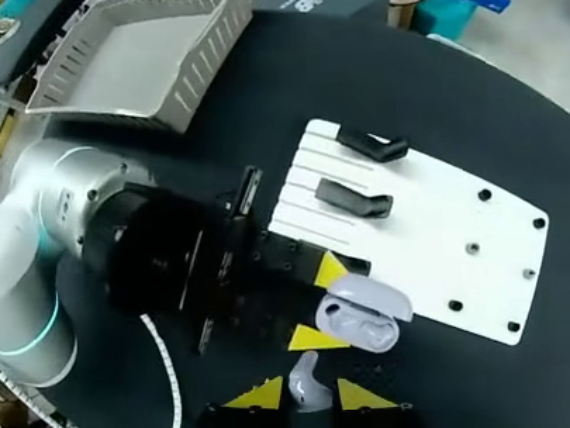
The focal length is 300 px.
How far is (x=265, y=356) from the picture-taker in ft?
0.911

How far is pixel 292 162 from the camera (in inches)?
12.26

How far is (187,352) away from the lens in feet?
0.958

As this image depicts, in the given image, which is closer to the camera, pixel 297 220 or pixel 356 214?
pixel 356 214

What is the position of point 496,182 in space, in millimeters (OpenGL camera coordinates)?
(232, 46, -271)

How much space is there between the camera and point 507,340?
0.752ft

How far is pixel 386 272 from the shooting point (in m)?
0.267

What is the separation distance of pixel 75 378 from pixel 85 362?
0.149 feet

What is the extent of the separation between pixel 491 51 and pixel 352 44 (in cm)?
139.6

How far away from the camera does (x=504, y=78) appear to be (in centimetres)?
29.5

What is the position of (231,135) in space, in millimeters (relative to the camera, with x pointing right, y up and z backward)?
(-62, 91, -331)

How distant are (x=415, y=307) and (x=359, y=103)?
0.228m

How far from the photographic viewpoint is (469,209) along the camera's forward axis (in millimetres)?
264

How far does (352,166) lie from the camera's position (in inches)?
11.51

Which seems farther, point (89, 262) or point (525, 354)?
point (525, 354)

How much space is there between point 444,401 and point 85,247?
0.346 metres

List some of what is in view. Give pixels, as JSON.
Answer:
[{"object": "single lavender earbud", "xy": [308, 379]}]

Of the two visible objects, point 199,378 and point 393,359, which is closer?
point 393,359
